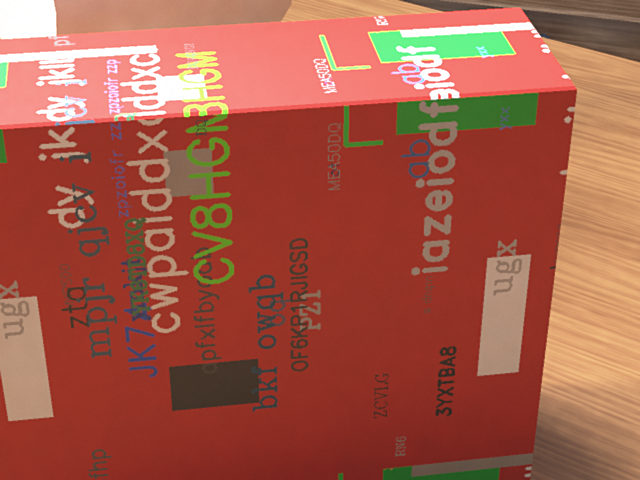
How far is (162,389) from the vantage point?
1.350 feet

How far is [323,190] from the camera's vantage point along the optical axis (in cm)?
38.1

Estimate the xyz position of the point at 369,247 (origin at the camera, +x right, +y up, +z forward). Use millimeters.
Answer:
(15, -2, 395)

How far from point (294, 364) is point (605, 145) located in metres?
0.303

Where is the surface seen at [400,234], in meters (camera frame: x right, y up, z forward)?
(0.024, 0.002, 0.394)

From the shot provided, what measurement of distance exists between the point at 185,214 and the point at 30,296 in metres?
0.052

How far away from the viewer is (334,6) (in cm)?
80.7

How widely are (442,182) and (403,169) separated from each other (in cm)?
1.3

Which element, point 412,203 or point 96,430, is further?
point 96,430

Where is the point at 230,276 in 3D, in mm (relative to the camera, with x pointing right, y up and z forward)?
(-26, -11, 393)

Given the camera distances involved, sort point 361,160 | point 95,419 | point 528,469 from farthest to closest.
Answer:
point 528,469 > point 95,419 > point 361,160

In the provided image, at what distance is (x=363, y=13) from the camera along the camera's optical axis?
798 millimetres

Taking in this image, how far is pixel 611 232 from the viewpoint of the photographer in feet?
1.956

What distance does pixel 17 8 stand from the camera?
1.972 feet

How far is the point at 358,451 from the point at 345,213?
0.093 meters

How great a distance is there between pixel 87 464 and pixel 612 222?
0.935 feet

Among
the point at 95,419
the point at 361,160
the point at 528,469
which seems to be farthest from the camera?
the point at 528,469

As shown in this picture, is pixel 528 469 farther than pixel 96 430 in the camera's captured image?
Yes

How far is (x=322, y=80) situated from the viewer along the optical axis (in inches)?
14.90

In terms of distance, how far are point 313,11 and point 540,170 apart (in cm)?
43.3

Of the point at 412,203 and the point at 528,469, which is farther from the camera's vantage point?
the point at 528,469

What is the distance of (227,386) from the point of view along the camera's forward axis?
0.415 m

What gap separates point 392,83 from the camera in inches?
14.84
